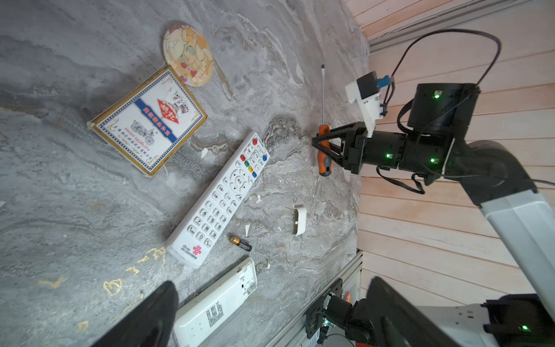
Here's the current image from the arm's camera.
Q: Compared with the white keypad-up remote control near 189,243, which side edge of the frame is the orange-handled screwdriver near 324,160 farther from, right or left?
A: left
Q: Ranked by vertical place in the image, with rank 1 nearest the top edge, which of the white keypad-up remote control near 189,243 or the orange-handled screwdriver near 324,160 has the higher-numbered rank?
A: the white keypad-up remote control
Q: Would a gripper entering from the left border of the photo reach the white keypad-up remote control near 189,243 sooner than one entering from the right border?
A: yes
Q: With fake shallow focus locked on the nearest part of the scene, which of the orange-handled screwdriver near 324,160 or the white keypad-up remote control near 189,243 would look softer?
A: the orange-handled screwdriver
